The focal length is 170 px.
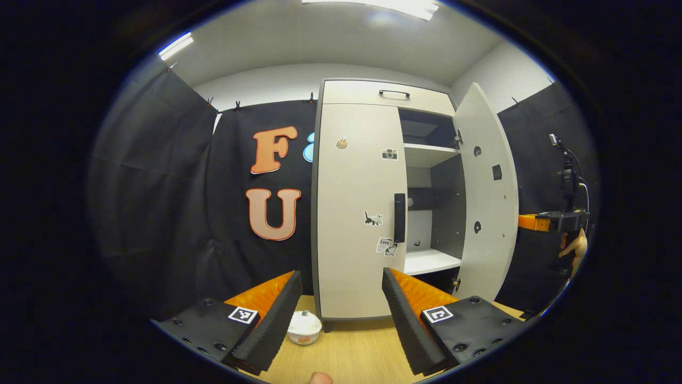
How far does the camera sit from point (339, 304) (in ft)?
1.44

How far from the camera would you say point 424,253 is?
652 millimetres

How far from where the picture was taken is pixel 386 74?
1.61 meters

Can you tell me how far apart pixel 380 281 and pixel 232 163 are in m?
1.06

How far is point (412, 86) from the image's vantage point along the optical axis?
506 mm

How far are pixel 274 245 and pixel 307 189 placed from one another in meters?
0.42

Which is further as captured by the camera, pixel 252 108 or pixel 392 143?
pixel 252 108

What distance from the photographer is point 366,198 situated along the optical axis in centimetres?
45.9

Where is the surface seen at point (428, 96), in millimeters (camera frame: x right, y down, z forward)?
(345, -435, 496)

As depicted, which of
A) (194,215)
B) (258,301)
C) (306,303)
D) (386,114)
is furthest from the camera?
(306,303)

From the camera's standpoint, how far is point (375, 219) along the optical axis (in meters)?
0.45

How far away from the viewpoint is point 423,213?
759 millimetres

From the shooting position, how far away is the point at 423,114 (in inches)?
20.14

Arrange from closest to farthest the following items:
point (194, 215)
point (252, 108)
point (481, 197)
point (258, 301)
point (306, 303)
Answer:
point (258, 301) < point (481, 197) < point (194, 215) < point (306, 303) < point (252, 108)

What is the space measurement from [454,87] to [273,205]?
115.05 inches

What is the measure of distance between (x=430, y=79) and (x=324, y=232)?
107.39 inches

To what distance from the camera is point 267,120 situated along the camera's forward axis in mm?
965

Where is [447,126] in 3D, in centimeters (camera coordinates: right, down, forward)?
(43.9, -31.2, 54.2)

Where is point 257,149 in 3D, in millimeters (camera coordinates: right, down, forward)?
(-509, -316, 929)

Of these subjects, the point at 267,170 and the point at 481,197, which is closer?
the point at 481,197

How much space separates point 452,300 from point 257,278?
114.7 cm

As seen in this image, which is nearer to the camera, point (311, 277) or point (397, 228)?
point (397, 228)

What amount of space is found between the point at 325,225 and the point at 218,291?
93.0 centimetres
